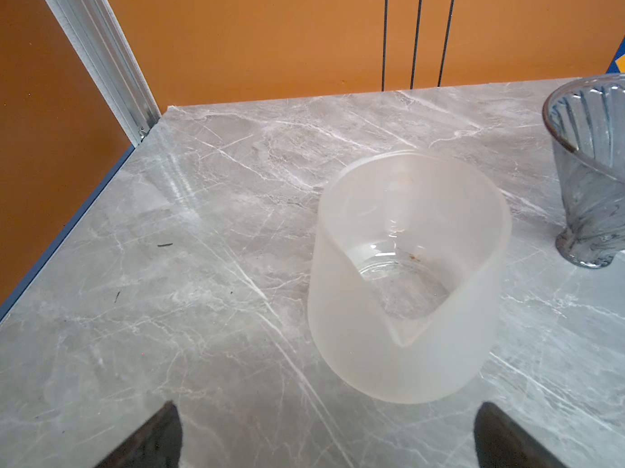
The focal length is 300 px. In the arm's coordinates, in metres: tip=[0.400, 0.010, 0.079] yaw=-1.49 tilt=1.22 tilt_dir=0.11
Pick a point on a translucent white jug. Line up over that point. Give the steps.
Translucent white jug: at (410, 295)
Where the gripper would land: (337, 467)
Offset right in the image: about 0.050 m
Offset up in the image: about 0.086 m
Image right, in the arm's axes = (cos(yaw), sin(yaw)) = (cos(-1.49), sin(-1.49)) = (0.081, -0.997)
Image up, in the arm's axes = (-sin(yaw), cos(yaw)) = (0.997, 0.081)
Move = offset right * image right + offset up * image up = 0.050 * (0.081, -0.997) + 0.086 * (0.997, 0.081) = (0.090, -0.043) m
Goal = tip + move = (0.400, 0.010) + (0.090, -0.043) = (0.490, -0.033) m
Distance to move = sqrt(0.090^2 + (-0.043)^2) = 0.100 m
Lined up already (within 0.02 m)? 0.100 >= 0.02, so no
